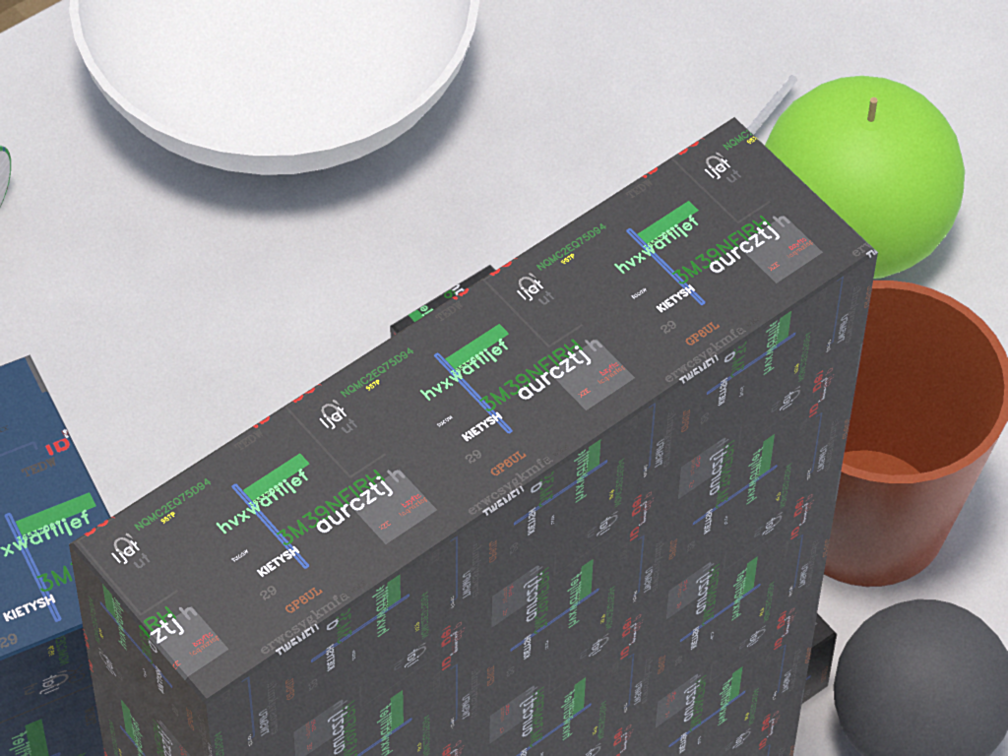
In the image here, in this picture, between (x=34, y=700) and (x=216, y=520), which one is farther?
(x=34, y=700)

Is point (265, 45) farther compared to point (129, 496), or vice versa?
point (265, 45)

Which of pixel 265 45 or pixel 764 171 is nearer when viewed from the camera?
pixel 764 171

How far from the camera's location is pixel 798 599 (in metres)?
0.982

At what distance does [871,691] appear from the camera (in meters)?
1.084

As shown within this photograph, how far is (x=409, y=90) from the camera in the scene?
1257 mm

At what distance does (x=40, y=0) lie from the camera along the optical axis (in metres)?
2.524

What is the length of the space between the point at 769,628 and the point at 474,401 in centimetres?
18.4

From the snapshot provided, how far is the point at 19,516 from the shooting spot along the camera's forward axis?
3.263ft

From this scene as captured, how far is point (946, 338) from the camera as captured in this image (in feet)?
3.716

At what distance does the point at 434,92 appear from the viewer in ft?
3.989

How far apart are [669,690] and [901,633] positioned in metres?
0.144

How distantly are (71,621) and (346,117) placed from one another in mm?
332

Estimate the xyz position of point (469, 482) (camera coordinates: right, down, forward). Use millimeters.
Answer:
(-8, 24, 817)

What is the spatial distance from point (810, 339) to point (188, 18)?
47.5cm

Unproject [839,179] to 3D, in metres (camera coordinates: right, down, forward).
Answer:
(0.112, -0.066, 1.180)

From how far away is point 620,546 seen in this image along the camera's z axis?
2.873 ft
